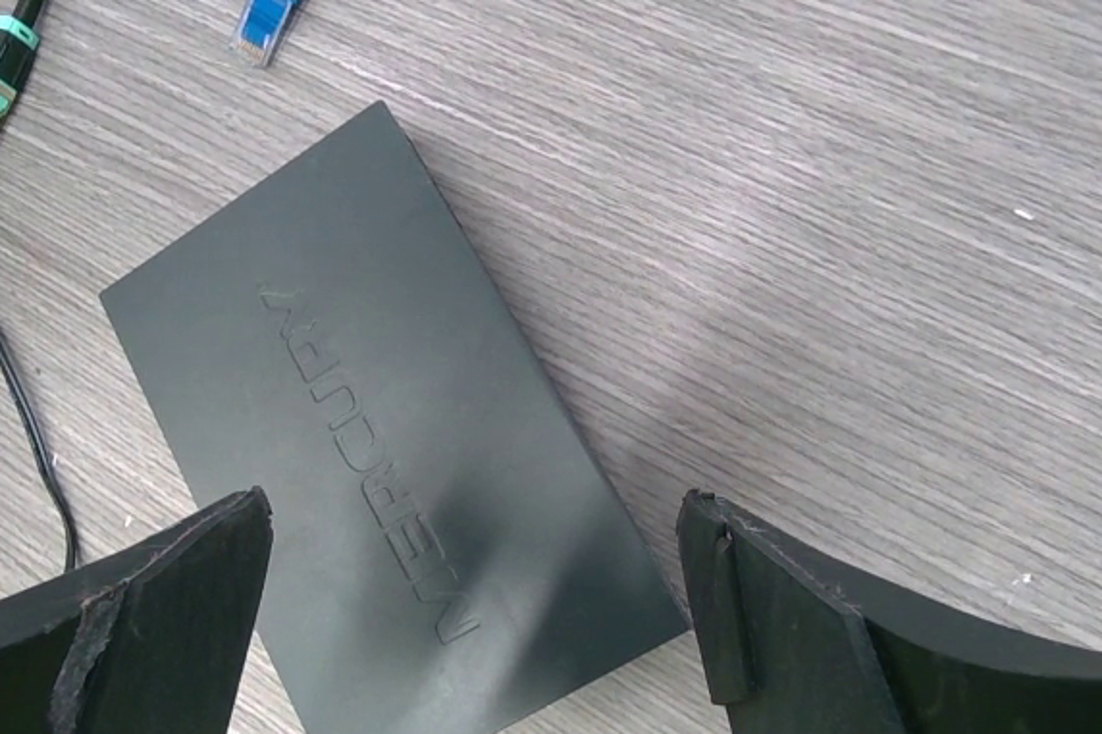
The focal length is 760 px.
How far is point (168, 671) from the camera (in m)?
0.104
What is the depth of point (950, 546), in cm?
18.5
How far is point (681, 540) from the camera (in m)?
0.153
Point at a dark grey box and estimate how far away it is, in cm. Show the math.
Pixel: (324, 345)
Endpoints: (241, 198), (517, 719)
Span in pixels = sqrt((517 - 241)**2 + (719 - 198)**2) = 590 px
Physical span ~ 15.6 cm
Distance = focal length * physical span / span in pixels = 760 * 15.6 / 590 = 20.1 cm
